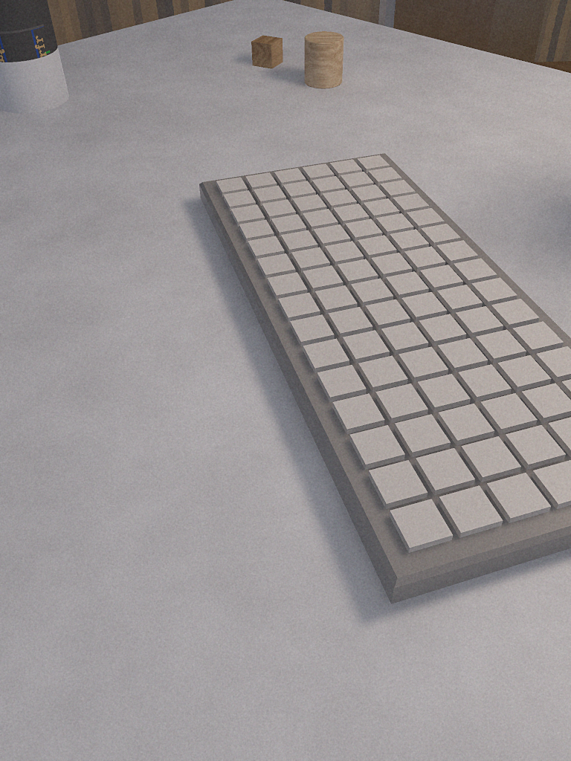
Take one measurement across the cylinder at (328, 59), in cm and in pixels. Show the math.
Actual size ≈ 3.2 cm
Edge pixels: (304, 59), (342, 59)
Size in pixels = 342 − 304 = 38 px
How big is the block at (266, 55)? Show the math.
Actual size ≈ 2.8 cm
Edge pixels: (266, 35), (267, 67)
Size in pixels = √((267 − 266)² + (67 − 35)²) = 32 px
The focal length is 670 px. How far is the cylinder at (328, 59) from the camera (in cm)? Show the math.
Depth = focal length × actual size / size in pixels = 670 × 3.2 / 38 = 56.4 cm
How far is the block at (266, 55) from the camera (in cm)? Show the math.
Depth = focal length × actual size / size in pixels = 670 × 2.8 / 32 = 58.6 cm
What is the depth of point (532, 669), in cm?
21.0
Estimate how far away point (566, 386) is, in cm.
27.9
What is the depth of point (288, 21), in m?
0.739
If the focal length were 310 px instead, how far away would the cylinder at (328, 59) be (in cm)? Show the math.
Depth = focal length × actual size / size in pixels = 310 × 3.2 / 38 = 26.1 cm
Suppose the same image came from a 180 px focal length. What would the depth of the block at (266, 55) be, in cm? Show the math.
Depth = focal length × actual size / size in pixels = 180 × 2.8 / 32 = 15.7 cm
